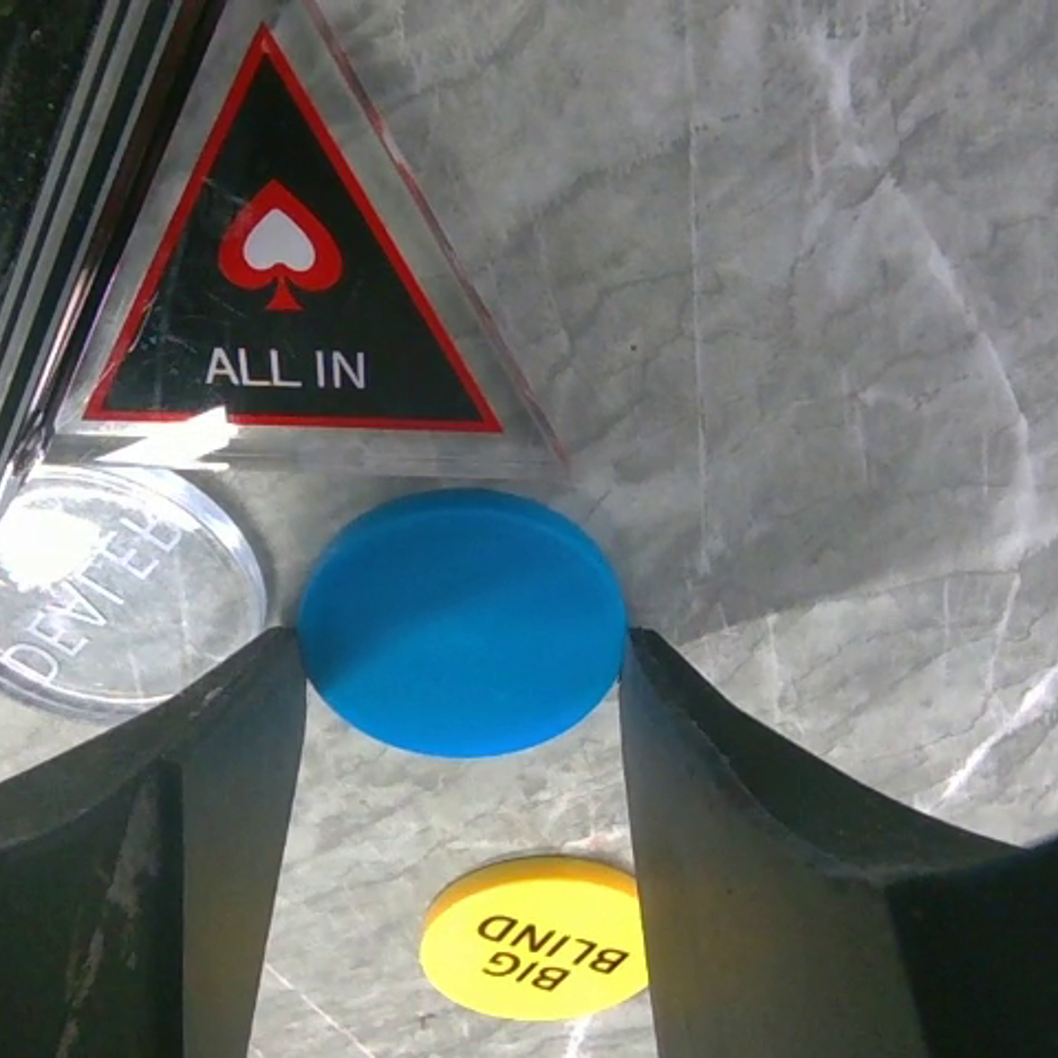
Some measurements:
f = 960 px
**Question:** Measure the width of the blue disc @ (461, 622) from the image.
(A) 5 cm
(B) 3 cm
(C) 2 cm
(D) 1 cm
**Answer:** A

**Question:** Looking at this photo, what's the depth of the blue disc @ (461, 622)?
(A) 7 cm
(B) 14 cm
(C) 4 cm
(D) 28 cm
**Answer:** B

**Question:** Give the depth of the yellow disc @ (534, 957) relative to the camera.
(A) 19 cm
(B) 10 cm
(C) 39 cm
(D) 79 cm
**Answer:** A

